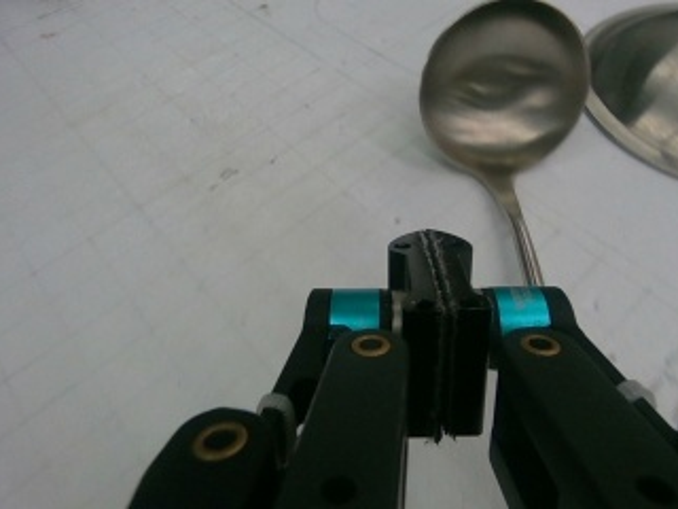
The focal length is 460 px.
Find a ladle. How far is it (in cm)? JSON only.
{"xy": [505, 71], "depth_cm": 18.1}
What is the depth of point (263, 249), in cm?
18.7
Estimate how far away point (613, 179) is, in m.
0.20
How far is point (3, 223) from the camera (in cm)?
20.3
